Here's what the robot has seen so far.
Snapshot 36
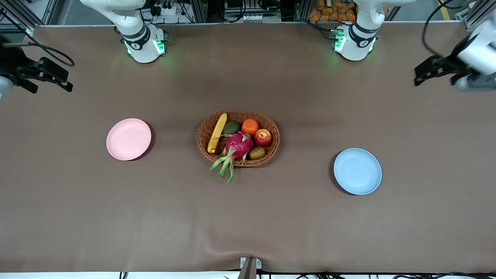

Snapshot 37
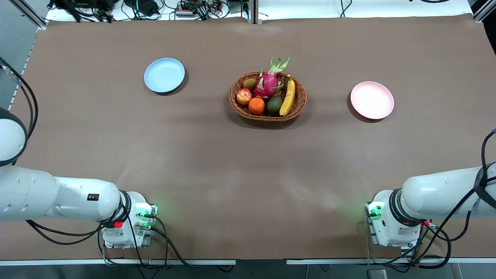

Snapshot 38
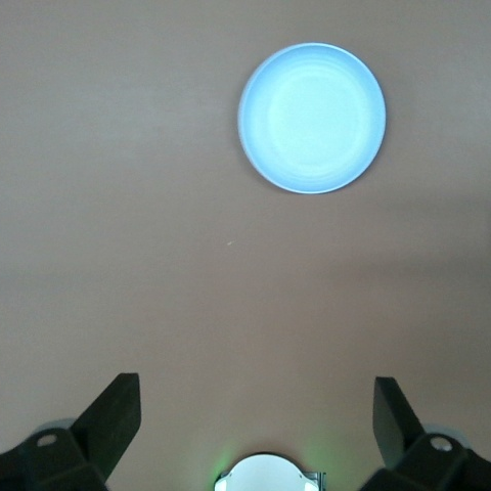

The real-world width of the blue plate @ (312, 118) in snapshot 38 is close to 20.5 cm.
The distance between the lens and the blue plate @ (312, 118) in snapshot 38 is 56.1 cm.
